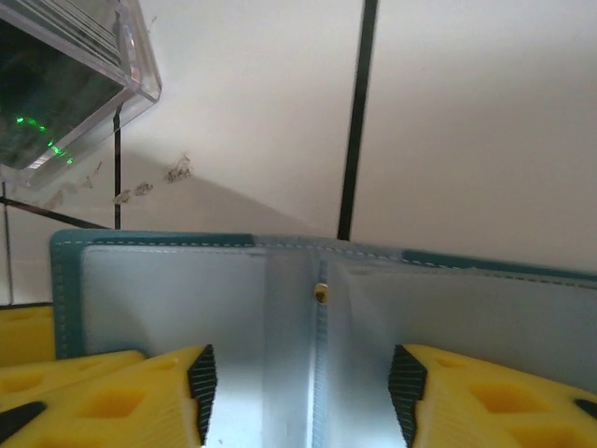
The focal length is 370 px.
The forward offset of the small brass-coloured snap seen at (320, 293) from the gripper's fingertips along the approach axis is fifteen millimetres.
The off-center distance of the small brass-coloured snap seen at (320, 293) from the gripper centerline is four millimetres to the right.
